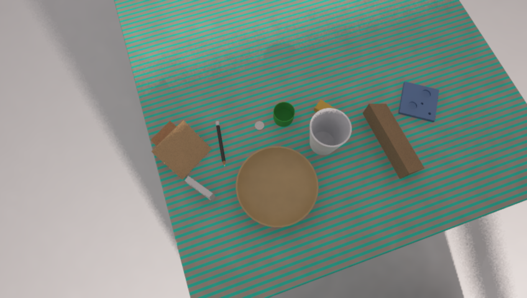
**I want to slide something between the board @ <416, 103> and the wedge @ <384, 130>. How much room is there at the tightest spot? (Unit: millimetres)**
11

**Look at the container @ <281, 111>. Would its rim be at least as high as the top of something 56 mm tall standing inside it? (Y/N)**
N

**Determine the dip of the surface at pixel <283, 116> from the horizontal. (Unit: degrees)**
0

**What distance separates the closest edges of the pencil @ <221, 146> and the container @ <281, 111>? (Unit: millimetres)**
113

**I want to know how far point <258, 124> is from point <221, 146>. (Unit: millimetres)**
90

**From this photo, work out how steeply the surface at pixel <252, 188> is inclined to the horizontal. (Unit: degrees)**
23

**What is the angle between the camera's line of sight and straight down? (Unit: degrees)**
18

